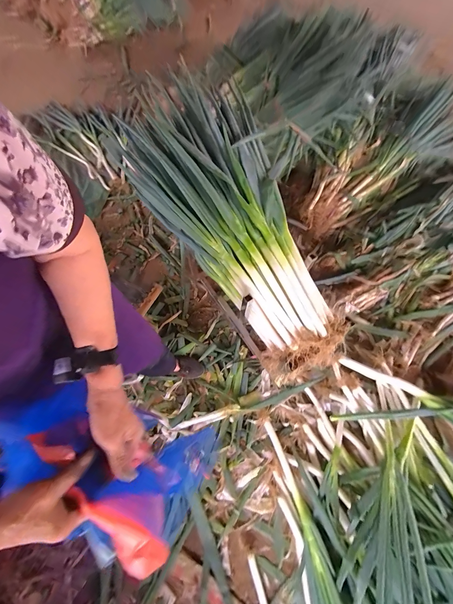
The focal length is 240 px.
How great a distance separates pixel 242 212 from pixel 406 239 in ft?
2.98

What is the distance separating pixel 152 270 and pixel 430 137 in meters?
1.58

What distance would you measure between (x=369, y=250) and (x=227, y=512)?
1.31 m

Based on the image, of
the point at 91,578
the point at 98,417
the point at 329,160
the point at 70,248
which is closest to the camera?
the point at 70,248

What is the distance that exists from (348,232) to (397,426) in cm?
93.5

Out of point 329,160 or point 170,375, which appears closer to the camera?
point 170,375

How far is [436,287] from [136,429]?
1.41 m

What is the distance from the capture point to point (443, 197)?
1.13 meters

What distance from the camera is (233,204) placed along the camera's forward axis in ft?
2.66

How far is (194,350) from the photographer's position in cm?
115.4

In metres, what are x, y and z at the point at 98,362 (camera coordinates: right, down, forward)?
(-0.173, 0.082, 0.329)

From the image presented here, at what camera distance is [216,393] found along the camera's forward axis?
3.485 ft

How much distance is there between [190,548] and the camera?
35.97 inches

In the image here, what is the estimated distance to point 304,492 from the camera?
0.94m

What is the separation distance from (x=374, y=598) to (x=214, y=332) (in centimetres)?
105.2

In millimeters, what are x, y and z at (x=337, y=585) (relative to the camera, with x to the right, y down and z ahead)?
(363, 924, 798)

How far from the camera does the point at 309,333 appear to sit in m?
0.81

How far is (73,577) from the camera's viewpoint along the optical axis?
828 millimetres

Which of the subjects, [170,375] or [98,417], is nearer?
[98,417]

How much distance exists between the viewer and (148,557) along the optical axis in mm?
329

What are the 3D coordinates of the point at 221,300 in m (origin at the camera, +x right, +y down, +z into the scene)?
(-0.022, -0.008, 1.049)

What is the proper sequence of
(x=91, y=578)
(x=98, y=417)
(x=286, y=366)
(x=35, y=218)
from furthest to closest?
(x=91, y=578), (x=286, y=366), (x=98, y=417), (x=35, y=218)

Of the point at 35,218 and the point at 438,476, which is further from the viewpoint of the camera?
the point at 438,476
